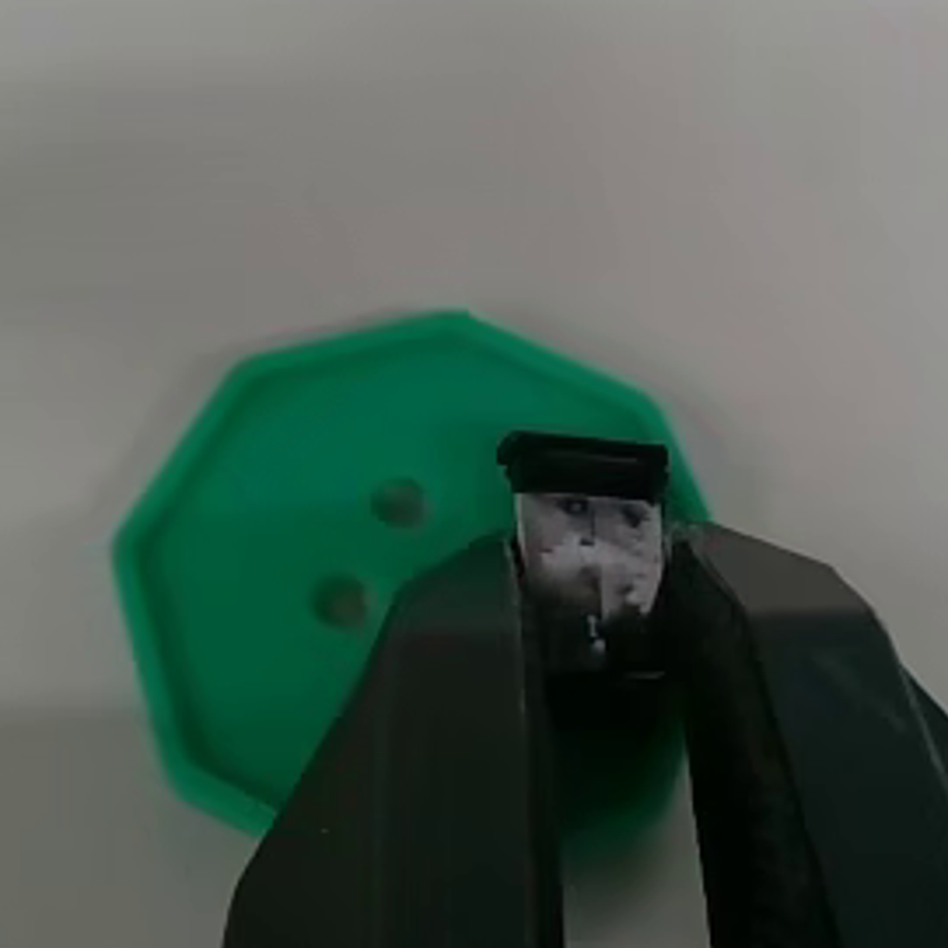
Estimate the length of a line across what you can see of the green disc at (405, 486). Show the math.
True span ≈ 4.5 cm
Endpoints: (140, 674), (580, 363)
Apparent span = √((580 - 140)² + (674 - 363)²) = 539 px
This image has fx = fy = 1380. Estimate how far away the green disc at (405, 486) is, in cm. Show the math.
Distance from the camera = focal length × true span / apparent span = 1380 × 4.5 / 539 = 11.5 cm
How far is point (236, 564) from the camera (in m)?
0.111
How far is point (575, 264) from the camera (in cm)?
13.1
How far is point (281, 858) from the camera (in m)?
0.067
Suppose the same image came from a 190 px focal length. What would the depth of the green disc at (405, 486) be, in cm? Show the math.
Distance from the camera = focal length × true span / apparent span = 190 × 4.5 / 539 = 1.6 cm
